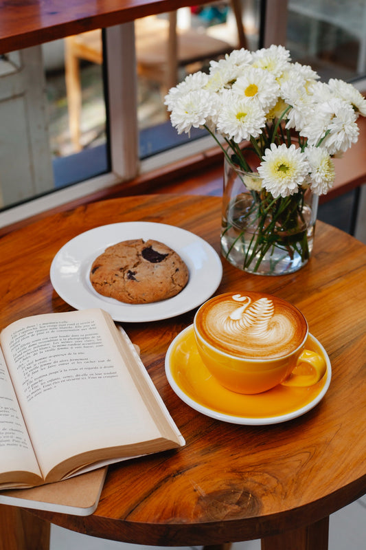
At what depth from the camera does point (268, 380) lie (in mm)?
742

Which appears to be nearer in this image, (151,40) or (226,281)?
(226,281)

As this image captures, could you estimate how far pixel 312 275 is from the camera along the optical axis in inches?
41.0

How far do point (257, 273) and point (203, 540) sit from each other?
1.60 feet

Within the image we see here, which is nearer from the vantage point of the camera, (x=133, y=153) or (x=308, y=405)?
(x=308, y=405)

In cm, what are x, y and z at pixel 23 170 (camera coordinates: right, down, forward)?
(-42, -28, 163)

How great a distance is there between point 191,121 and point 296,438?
0.47 metres

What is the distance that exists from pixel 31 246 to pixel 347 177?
0.93 meters

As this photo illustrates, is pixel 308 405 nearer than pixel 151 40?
Yes

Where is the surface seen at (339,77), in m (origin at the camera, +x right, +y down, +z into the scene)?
(0.60, -0.76, 2.36)

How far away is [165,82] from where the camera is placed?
2.14 meters

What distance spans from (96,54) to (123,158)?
39 centimetres

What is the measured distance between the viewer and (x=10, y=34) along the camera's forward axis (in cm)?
105

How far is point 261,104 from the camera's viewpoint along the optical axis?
87 centimetres

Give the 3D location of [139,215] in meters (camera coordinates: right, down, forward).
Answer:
(-0.09, -0.12, 1.20)

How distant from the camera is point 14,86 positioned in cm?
150

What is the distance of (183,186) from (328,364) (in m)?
0.99

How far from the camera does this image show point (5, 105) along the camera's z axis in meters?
1.51

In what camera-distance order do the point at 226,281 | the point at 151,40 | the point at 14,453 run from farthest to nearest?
the point at 151,40 > the point at 226,281 > the point at 14,453

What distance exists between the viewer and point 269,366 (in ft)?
2.35

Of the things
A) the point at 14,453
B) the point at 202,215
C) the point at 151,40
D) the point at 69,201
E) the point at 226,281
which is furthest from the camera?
the point at 151,40

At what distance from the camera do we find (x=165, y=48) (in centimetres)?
205

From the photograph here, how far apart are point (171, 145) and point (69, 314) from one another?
1.03 m
